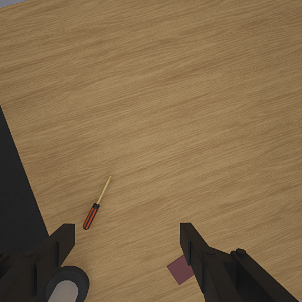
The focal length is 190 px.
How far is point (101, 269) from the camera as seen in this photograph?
43.6 centimetres

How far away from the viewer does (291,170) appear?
18.75 inches

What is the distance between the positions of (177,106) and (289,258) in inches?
18.48

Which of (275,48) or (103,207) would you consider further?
(275,48)

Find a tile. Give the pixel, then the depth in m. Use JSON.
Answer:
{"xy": [180, 270], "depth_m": 0.452}

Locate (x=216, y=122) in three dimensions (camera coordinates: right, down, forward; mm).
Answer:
(155, -67, 453)

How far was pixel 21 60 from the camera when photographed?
15.96 inches

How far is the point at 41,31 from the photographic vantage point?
1.338 feet

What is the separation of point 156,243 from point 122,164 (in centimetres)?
20.1

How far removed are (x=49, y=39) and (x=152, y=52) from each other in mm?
225

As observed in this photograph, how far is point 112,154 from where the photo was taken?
1.414 feet

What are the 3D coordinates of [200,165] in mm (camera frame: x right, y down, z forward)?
(115, 35, 452)

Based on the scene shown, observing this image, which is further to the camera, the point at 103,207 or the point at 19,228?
the point at 19,228

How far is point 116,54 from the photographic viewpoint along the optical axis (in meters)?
0.425

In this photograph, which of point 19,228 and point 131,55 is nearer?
point 131,55

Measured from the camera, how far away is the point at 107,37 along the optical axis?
16.62 inches

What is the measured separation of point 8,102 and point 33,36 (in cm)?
15.1

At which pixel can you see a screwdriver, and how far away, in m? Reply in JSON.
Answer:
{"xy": [95, 207], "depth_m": 0.416}

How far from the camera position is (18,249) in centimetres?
66.4
